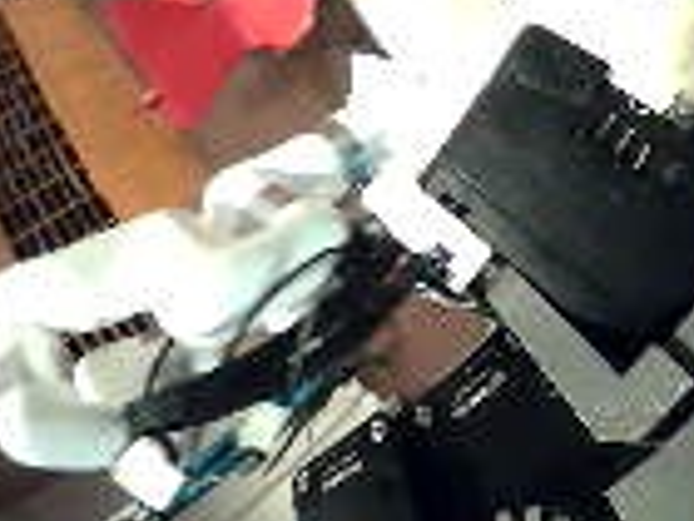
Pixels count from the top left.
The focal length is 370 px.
extra camera distance the point at <61, 57> compared to the point at <27, 414>:
2.35 meters
extra camera distance the point at <42, 37> compared to the point at <250, 245>:
2.15 meters
distance camera to the point at <37, 205>:
2.41 meters
the point at <61, 171> distance to camera:
2.56 meters
